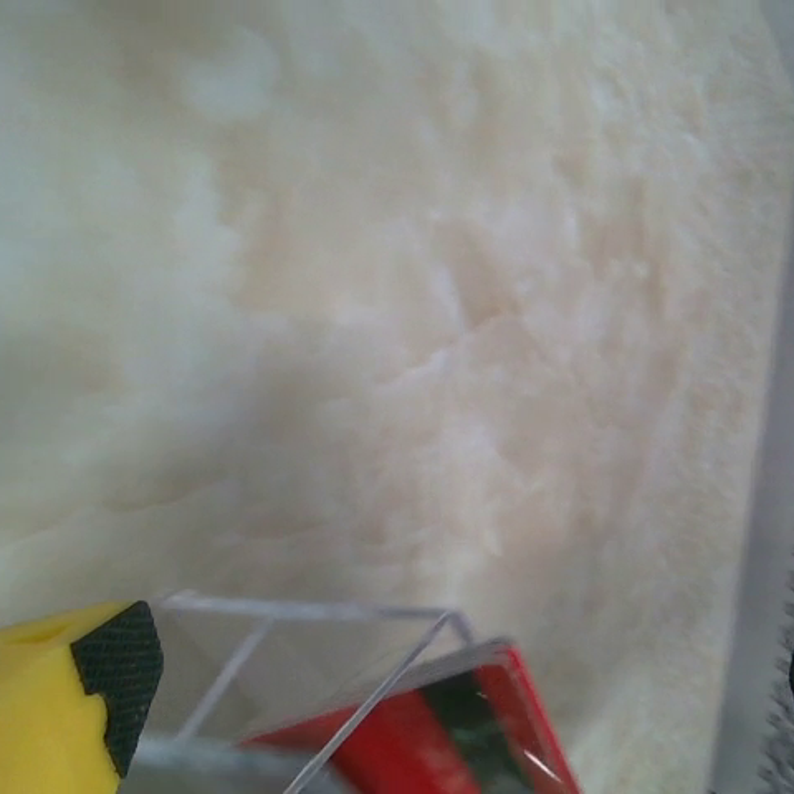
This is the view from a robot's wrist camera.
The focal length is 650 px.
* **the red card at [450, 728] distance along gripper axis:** 1.3 centimetres
